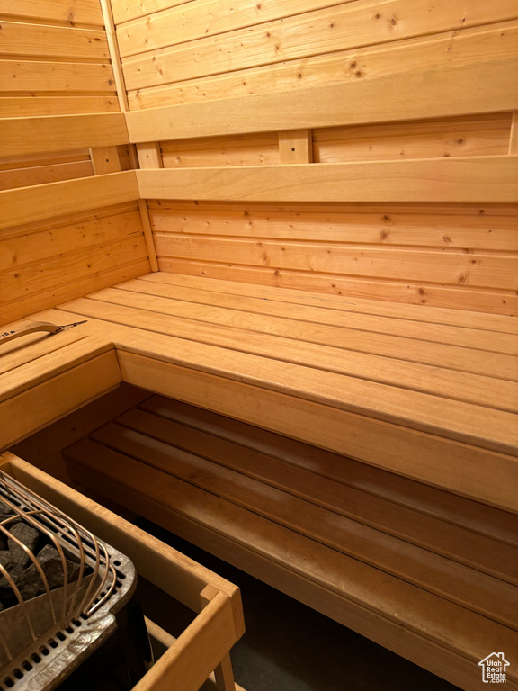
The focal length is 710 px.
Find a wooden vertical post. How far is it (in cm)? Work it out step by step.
Pixel: (513, 134)
Edges: (513, 153), (515, 111)
Span in the image = √((515 - 513)² + (153 - 111)²) = 42 px
Physical span ≈ 11.0 cm
Depth = focal length × physical span / span in the image = 710 × 11.0 / 42 = 186.0 cm
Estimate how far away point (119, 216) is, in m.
2.717
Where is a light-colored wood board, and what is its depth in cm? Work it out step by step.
Pixel: (322, 525)
Edges: (99, 432), (513, 608)
Span in the image = √((513 - 99)² + (608 - 432)²) = 450 px
Physical span ≈ 118.2 cm
Depth = focal length × physical span / span in the image = 710 × 118.2 / 450 = 186.5 cm
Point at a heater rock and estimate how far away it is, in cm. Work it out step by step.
Pixel: (56, 567)
Edges: (40, 551), (73, 580)
Span in the image = √((73 - 40)² + (580 - 551)²) = 44 px
Physical span ≈ 8.5 cm
Depth = focal length × physical span / span in the image = 710 × 8.5 / 44 = 137.2 cm
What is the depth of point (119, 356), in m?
2.122
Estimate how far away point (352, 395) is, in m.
1.664
